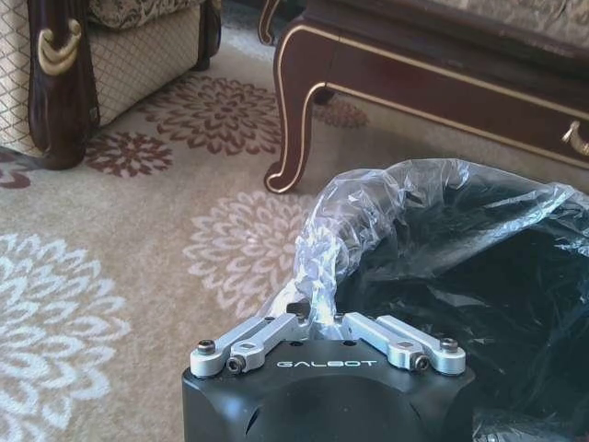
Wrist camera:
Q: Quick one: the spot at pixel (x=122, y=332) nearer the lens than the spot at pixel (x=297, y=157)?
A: yes
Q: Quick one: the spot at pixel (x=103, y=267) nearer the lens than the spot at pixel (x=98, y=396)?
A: no
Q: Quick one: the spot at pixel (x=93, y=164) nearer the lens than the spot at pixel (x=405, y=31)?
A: no
